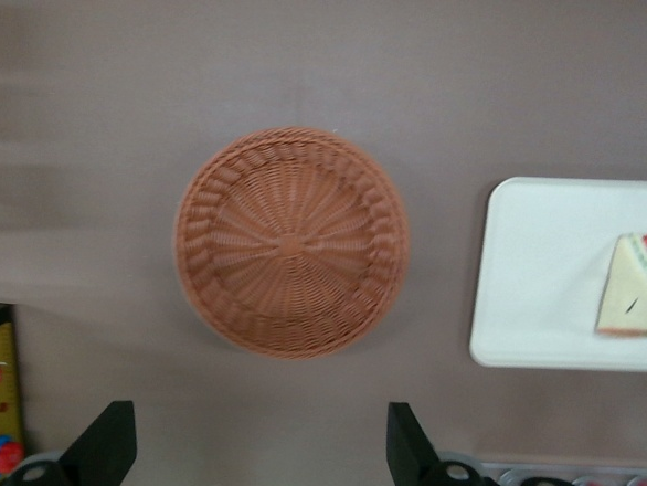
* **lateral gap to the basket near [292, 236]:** Right: 0.8 centimeters.
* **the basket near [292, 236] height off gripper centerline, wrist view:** Up: 2.8 centimeters.
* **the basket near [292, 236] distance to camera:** 57.5 centimeters.
